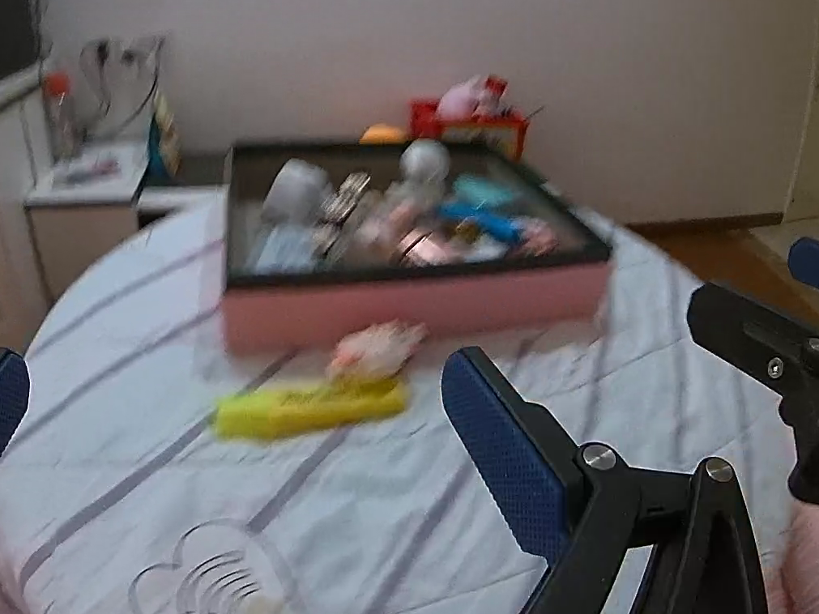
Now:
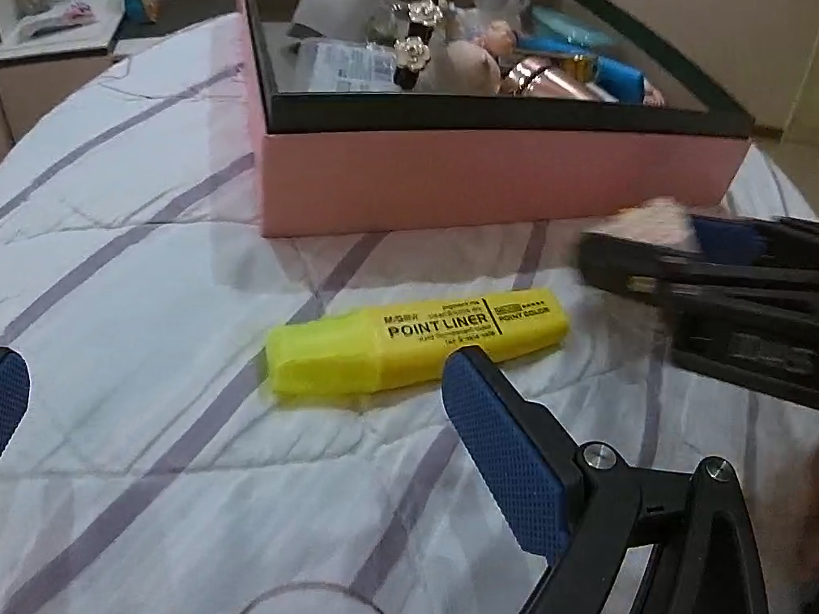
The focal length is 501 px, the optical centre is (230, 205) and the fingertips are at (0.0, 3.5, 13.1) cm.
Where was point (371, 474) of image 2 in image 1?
[268, 471]
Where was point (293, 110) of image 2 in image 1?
[241, 281]
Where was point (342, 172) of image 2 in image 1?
[275, 315]
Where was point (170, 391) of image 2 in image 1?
[160, 429]
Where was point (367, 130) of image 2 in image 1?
[294, 288]
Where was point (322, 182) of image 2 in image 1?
[261, 321]
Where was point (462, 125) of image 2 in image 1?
[362, 281]
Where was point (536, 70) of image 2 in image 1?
[416, 242]
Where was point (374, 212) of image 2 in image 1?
[296, 338]
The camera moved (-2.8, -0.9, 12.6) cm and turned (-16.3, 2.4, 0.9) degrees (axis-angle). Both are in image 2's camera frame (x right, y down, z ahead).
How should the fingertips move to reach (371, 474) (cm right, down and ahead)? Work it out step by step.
Match in image 1: (268, 471)
Lens distortion: large, but it mostly cancels out here
Corrected for the turn = (268, 471) rotated by (16.3, -2.4, -0.9) degrees = (247, 308)
Shift in y = 308 - 474 = -166 px
Pixels from centre = 308 - 205 = 103 px
Depth = (focal length * move down - pixels from centre * move ahead) / shift = (501 * (-0.9) - 103 * 12.6) / (-166) = (-450.9 - 1297.8) / (-166) = -1748.7 / (-166) = 10.5 cm
Right of the camera ~ 3.4 cm
Down from the camera ~ 6.5 cm
Offset = (right, down, depth) - fingertips = (3.4, 6.5, 10.5) - (0.0, 3.5, 13.1) = (3.4, 3.0, -2.6) cm
If I closed now, would that point be between the fingertips? no
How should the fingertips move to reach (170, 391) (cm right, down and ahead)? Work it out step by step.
Match in image 1: (160, 429)
Lens distortion: too large to triangulate
Estimated depth ~ 13.4 cm
Right of the camera ~ -1.7 cm
Down from the camera ~ 5.3 cm
Offset = (right, down, depth) - fingertips = (-1.7, 5.3, 13.4) - (0.0, 3.5, 13.1) = (-1.7, 1.8, 0.3) cm
If I closed now, would that point be between the fingertips? no
